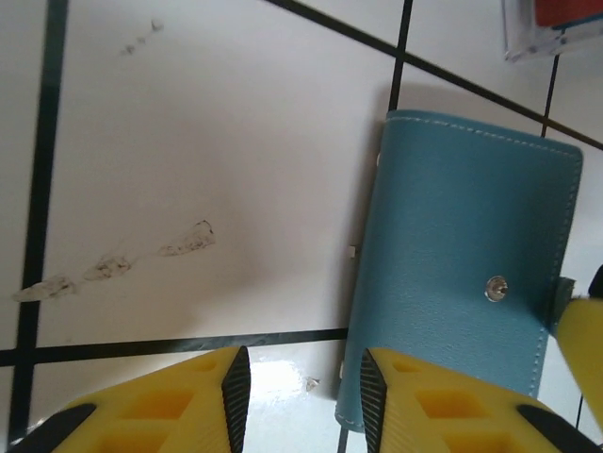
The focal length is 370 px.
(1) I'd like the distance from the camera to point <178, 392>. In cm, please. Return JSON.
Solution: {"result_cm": 7.0}
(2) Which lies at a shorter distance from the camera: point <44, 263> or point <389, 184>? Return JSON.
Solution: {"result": "point <44, 263>"}
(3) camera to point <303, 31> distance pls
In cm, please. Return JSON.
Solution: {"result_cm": 11.0}
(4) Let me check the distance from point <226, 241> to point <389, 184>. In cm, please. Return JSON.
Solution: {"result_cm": 5.4}
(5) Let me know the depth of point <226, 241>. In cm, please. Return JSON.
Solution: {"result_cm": 10.7}
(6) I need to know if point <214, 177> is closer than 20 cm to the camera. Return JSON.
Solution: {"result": true}
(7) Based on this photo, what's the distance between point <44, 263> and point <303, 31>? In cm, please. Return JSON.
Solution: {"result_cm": 9.3}
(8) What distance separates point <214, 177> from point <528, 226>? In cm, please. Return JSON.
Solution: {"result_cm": 10.5}
